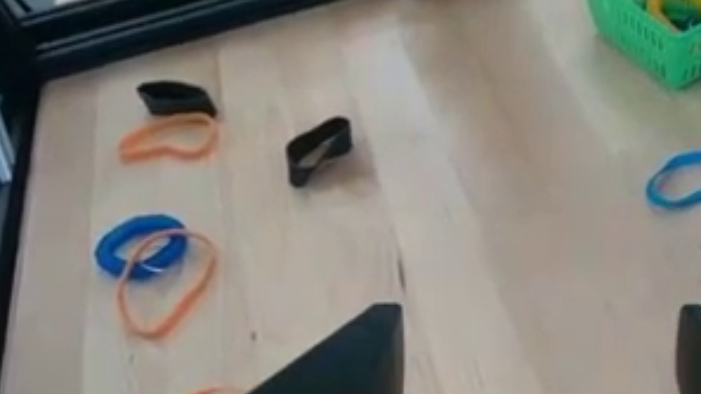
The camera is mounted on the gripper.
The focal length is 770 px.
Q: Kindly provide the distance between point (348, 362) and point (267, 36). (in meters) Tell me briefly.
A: 0.568 m
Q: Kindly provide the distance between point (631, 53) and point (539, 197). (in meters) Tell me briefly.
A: 0.136 m
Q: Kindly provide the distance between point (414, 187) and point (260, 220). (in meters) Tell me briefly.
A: 0.098 m
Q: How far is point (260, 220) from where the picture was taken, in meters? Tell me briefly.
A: I'd estimate 0.497 m.
